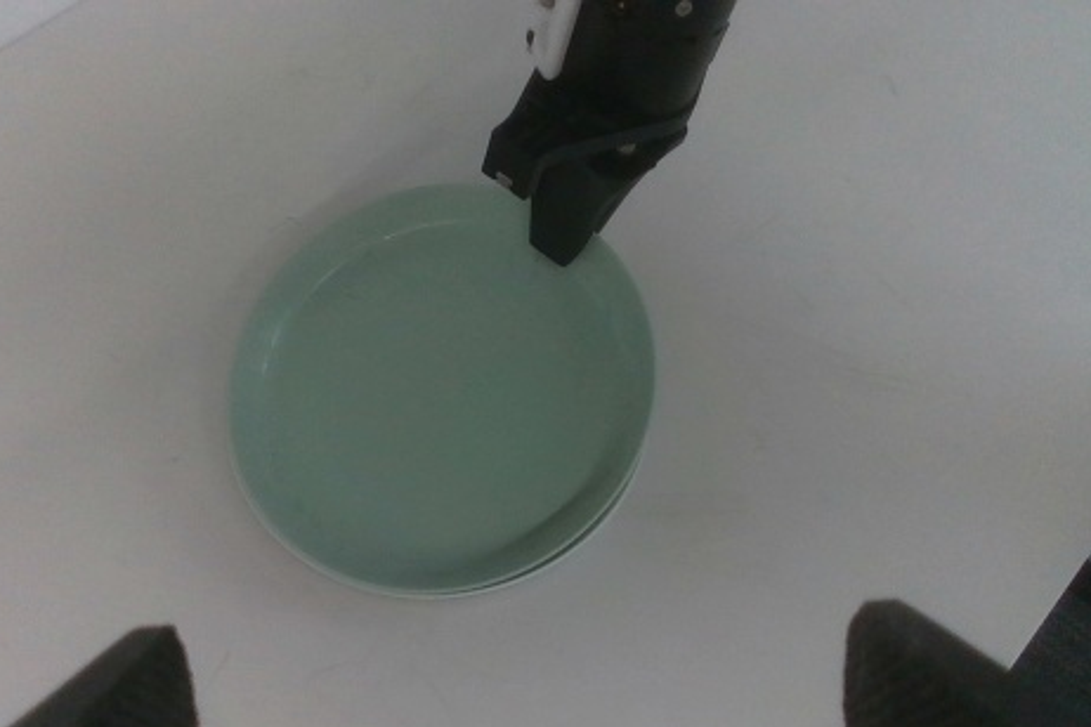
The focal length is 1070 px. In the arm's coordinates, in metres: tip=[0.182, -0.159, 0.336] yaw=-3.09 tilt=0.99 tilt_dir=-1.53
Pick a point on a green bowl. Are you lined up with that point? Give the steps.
Green bowl: at (440, 385)
Where the gripper would land if lowered straight down: below the picture
Gap right in the picture ≈ -0.025 m
Gap up in the picture ≈ 0.250 m
Picture right, in the arm's axes = (cos(yaw), sin(yaw)) = (cos(-3.09), sin(-3.09)) = (-0.999, -0.052)
Picture up, in the arm's axes = (-sin(yaw), cos(yaw)) = (0.052, -0.999)
Move = gap right * picture right + gap up * picture up = -0.025 * (-0.999, -0.052) + 0.250 * (0.052, -0.999) = (0.038, -0.248) m
New position = tip + move = (0.182, -0.159) + (0.038, -0.248) = (0.220, -0.407) m
Length of the move = sqrt(0.038^2 + (-0.248)^2) = 0.251 m
Lined up (within 0.02 m)? 0.251 >= 0.02, so no
